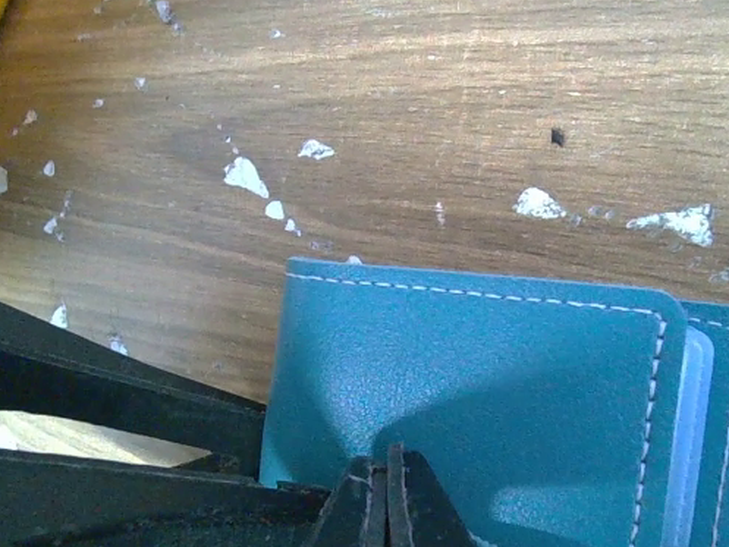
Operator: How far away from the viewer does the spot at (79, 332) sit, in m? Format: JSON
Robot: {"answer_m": 0.155}
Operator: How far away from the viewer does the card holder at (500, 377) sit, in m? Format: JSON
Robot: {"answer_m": 0.088}
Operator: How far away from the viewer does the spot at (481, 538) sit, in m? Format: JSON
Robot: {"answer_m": 0.087}
